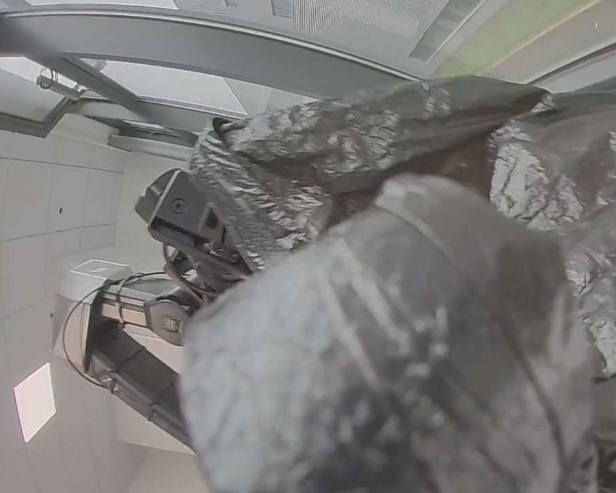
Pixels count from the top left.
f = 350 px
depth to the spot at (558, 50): 66 centimeters
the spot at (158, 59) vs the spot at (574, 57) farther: The spot at (158, 59)
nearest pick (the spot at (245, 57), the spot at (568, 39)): The spot at (568, 39)
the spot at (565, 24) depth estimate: 57 centimeters
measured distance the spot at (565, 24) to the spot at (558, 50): 11 centimeters
